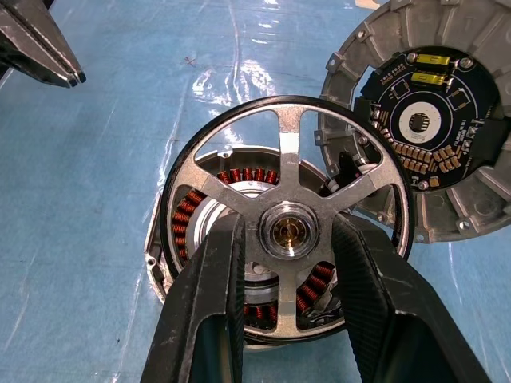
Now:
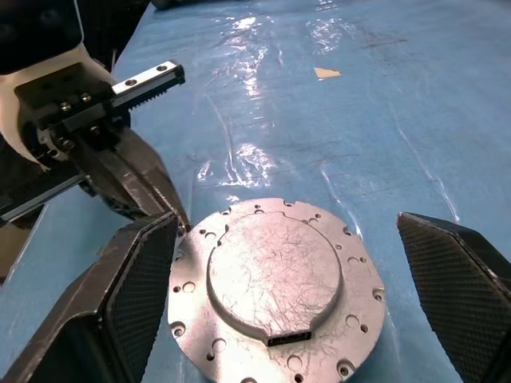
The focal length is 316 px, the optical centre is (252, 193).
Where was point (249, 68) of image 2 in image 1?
out of view
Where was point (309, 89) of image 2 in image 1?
[341, 17]
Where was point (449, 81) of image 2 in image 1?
hidden
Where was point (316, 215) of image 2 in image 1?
moved
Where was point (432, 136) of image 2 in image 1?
hidden
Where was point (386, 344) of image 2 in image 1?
hidden
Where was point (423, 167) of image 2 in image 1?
hidden
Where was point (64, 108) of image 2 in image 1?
out of view
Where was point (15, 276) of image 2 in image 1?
out of view
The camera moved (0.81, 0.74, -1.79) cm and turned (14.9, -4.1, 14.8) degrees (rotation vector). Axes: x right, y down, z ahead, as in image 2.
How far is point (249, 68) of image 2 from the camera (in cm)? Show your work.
Match in image 1: out of view, so can't triangulate
Depth ≈ 38.6 cm
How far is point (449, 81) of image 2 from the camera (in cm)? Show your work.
Match in image 1: hidden, so can't triangulate
Depth ≈ 29.9 cm
